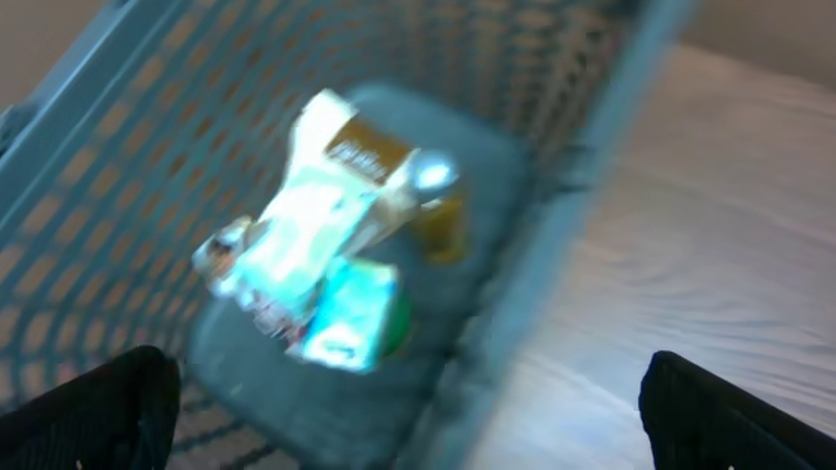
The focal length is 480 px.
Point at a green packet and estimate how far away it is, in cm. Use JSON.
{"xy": [353, 318], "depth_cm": 32.4}
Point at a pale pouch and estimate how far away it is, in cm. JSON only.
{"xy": [312, 204], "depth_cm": 42.9}
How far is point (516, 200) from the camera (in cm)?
45.7
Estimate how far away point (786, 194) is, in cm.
45.5
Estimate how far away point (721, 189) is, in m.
0.465
